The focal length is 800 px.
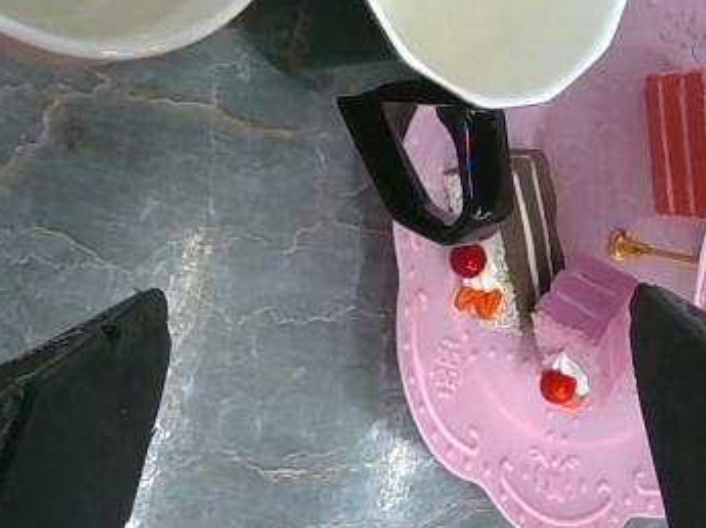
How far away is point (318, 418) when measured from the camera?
304 mm

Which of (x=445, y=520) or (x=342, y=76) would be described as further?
(x=445, y=520)

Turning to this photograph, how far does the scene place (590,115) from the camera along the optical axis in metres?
0.338

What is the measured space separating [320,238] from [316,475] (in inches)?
3.53

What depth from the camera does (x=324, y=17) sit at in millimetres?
193

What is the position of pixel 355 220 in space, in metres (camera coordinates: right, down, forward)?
(0.001, -0.017, 0.299)

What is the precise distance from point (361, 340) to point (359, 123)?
3.71 inches

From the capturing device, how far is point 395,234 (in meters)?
0.290

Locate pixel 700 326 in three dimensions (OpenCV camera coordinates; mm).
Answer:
(52, 9, 118)

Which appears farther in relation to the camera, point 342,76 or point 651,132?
point 651,132

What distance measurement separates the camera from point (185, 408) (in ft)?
0.918

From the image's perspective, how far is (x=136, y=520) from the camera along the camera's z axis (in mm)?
278

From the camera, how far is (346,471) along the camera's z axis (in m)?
0.313

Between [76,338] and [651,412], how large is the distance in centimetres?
9.4

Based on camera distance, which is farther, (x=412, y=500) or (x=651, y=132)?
(x=651, y=132)

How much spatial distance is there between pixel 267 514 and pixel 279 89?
6.04 inches

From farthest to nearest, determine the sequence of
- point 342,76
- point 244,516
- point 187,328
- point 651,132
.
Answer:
point 651,132
point 244,516
point 187,328
point 342,76

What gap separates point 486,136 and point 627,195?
7.06 inches

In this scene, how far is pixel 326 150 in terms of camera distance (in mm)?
289

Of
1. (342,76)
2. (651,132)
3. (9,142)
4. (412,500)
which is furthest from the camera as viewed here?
(651,132)

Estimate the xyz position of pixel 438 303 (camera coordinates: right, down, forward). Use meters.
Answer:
(0.034, 0.015, 0.311)

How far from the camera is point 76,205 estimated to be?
0.832 feet

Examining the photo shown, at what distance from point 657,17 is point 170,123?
0.719 feet
